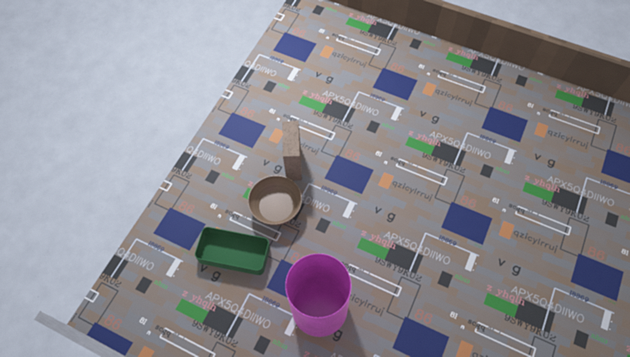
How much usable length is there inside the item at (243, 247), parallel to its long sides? 16 cm
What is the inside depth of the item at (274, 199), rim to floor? 4 cm
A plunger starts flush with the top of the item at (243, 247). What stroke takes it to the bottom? 4 cm
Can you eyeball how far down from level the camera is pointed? 63°
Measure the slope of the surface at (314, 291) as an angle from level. 0°
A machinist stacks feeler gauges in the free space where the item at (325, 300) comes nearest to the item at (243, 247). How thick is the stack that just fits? 9 cm
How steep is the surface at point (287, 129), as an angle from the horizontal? 0°
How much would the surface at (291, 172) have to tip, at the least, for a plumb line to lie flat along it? 0°
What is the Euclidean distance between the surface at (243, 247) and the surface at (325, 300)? 23 cm
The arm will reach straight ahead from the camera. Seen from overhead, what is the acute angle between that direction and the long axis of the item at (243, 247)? 76°
